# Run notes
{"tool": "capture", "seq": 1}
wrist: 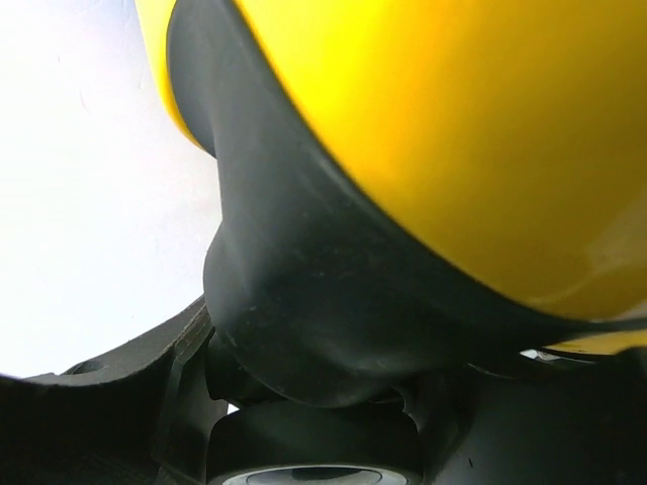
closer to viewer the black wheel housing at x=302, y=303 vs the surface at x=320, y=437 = the black wheel housing at x=302, y=303
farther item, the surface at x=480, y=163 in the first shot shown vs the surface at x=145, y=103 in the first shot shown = the surface at x=145, y=103 in the first shot shown
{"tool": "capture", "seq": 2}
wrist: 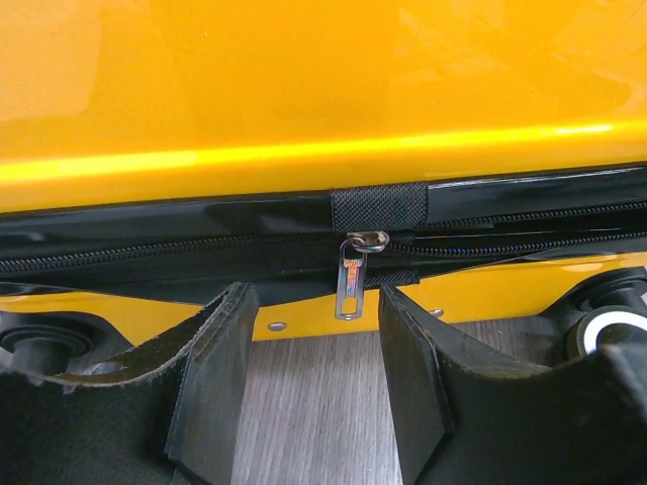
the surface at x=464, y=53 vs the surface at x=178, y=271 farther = the surface at x=178, y=271
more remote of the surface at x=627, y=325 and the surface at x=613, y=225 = the surface at x=627, y=325
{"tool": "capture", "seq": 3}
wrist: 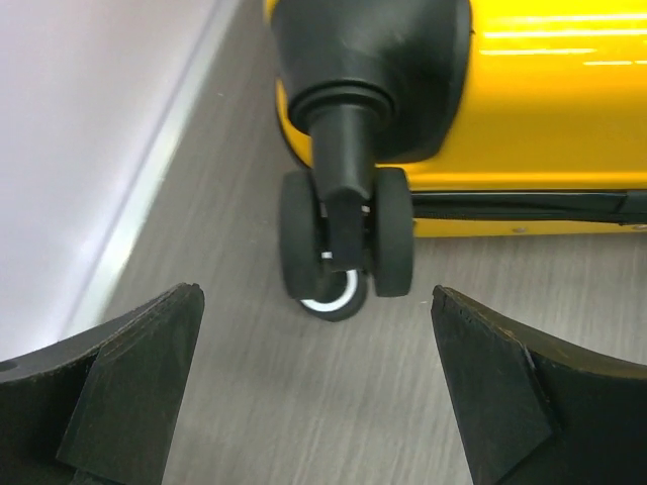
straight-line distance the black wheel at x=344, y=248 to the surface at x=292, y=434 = 221 mm
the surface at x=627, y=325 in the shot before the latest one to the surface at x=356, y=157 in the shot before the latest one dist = 199 mm
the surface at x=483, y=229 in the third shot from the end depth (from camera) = 50 mm
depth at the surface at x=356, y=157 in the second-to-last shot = 113 mm
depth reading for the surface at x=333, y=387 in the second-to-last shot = 230 mm
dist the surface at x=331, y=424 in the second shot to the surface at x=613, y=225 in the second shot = 165 mm
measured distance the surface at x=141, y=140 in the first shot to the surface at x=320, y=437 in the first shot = 257 mm
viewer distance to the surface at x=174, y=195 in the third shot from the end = 287 mm
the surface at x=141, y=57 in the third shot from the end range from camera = 276 mm
